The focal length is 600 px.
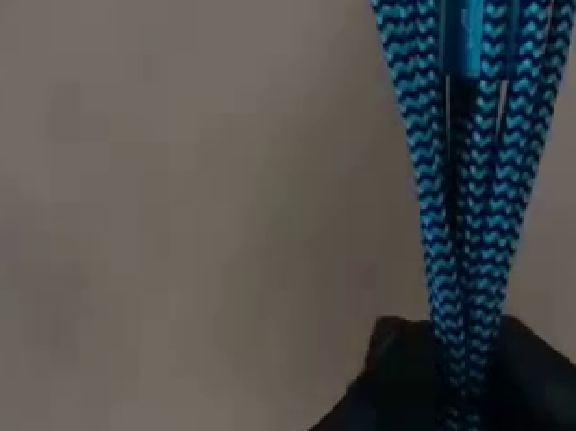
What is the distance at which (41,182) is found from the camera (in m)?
0.133

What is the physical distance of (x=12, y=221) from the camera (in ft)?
0.438

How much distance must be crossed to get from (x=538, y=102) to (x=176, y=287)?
8.7 cm

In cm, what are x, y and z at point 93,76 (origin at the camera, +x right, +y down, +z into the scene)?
(-3.8, -2.8, 13.1)

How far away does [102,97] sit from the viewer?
0.132m

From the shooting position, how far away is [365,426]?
0.210 ft

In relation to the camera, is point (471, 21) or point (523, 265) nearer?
point (471, 21)

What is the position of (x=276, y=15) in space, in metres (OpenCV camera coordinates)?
(-0.002, -0.042, 0.130)

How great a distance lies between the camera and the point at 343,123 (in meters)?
0.132

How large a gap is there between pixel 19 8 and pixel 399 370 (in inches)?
4.07

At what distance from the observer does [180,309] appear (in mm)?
136

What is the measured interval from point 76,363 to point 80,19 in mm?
71

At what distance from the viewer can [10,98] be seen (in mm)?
132

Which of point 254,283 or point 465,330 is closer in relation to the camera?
point 465,330

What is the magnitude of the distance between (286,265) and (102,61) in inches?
2.17

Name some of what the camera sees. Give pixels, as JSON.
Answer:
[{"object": "bright blue braided USB-C cable", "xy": [460, 110]}]

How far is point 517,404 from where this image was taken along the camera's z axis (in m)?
0.071
